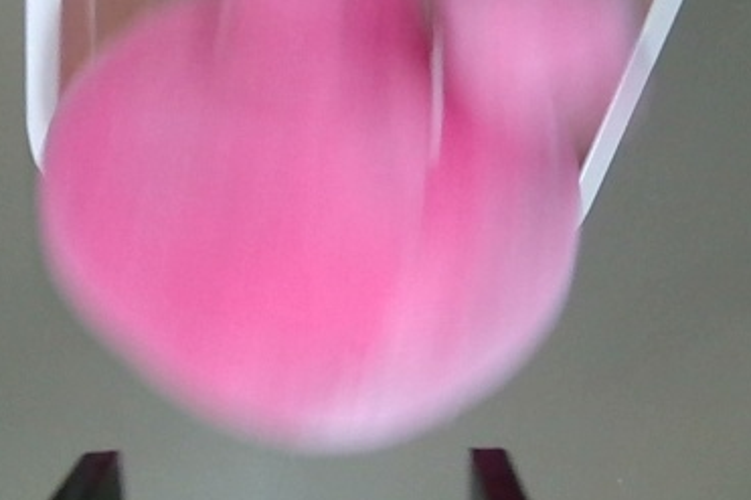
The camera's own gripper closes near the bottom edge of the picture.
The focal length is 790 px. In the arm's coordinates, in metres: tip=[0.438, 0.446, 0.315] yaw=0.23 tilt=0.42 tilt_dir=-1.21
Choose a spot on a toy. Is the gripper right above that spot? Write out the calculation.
Toy: at (312, 225)
Going straight down, the gripper lands at: (290, 247)
Gap right in the image: about 0.007 m
Gap up in the image: about 0.004 m
Image right, in the arm's axes = (cos(yaw), sin(yaw)) = (cos(0.23), sin(0.23)) = (0.974, 0.228)
Image up, in the arm's axes = (-sin(yaw), cos(yaw)) = (-0.228, 0.974)
Move = gap right * image right + gap up * image up = 0.007 * (0.974, 0.228) + 0.004 * (-0.228, 0.974) = (0.006, 0.005) m
New position = tip + move = (0.438, 0.446) + (0.006, 0.005) = (0.444, 0.451) m
Distance to move = sqrt(0.006^2 + 0.005^2) = 0.008 m
Lined up (within 0.02 m)? 0.008 < 0.02, so yes
